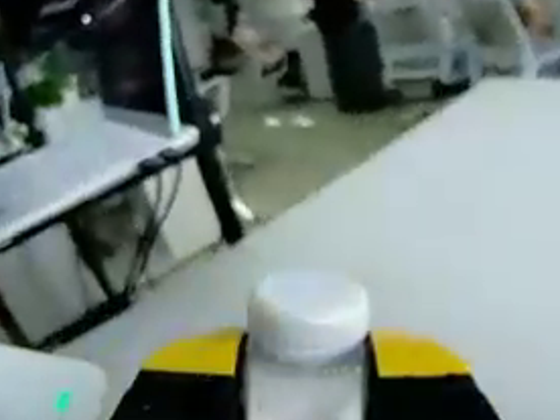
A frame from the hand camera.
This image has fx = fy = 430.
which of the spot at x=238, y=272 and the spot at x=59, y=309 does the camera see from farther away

The spot at x=59, y=309

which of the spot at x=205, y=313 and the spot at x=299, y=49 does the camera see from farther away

The spot at x=299, y=49

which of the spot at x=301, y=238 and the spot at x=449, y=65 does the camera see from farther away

The spot at x=449, y=65

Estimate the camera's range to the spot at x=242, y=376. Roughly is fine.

10 centimeters

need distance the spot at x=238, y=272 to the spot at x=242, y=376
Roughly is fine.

37 centimeters

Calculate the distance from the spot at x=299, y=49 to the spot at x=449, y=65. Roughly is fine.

196 centimeters

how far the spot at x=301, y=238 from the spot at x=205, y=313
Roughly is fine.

15 centimeters

